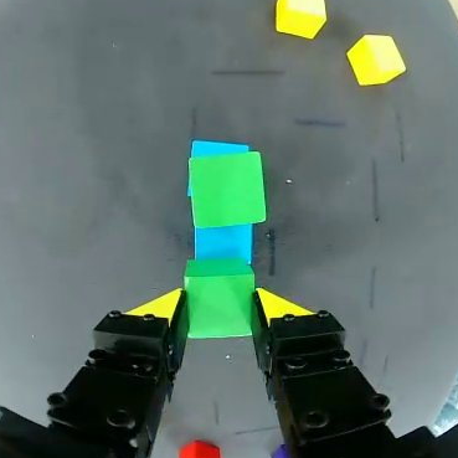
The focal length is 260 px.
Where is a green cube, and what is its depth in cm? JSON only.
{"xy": [227, 188], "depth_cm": 10.6}
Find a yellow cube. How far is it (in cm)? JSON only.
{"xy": [299, 4], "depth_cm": 13.9}
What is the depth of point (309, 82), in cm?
16.8
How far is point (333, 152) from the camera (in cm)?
17.0
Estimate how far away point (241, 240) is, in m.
0.136
